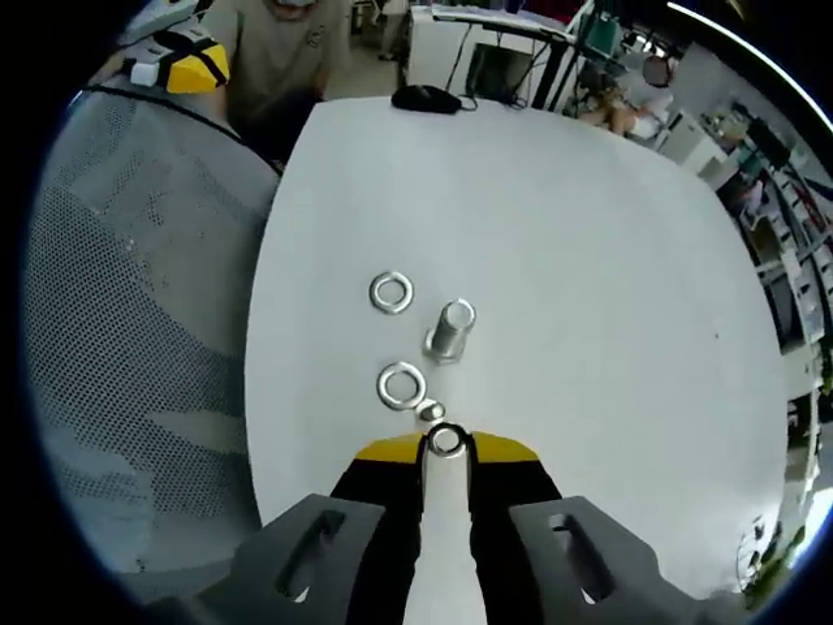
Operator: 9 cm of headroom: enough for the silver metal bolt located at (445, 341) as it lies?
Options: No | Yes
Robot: Yes
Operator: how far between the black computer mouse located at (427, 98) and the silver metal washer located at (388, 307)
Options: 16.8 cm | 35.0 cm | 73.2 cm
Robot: 35.0 cm
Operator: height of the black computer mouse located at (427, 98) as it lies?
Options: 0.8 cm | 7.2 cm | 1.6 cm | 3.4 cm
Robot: 3.4 cm
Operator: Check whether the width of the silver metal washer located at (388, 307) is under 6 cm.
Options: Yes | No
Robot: Yes
